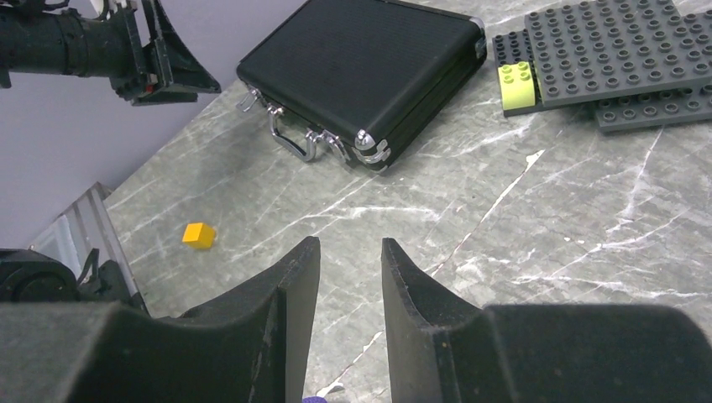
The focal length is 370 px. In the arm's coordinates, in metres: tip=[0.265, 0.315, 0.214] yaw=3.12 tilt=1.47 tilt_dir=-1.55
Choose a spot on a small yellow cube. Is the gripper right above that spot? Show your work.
Small yellow cube: at (199, 235)
Where the gripper would land: (441, 348)
Offset right in the image ≈ -0.274 m
Offset up in the image ≈ 0.143 m
Image right, in the arm's axes = (cos(yaw), sin(yaw)) = (cos(3.12), sin(3.12)) = (-1.000, 0.022)
Image up, in the arm's axes = (-sin(yaw), cos(yaw)) = (-0.022, -1.000)
Move = offset right × image right + offset up × image up = -0.274 × (-1.000, 0.022) + 0.143 × (-0.022, -1.000) = (0.271, -0.149) m
Goal = tip + move = (0.265, 0.315) + (0.271, -0.149) = (0.536, 0.166) m
Distance to move = √(0.271² + (-0.149)²) = 0.309 m
Lined up (within 0.02 m)? 0.309 ≥ 0.02, so no
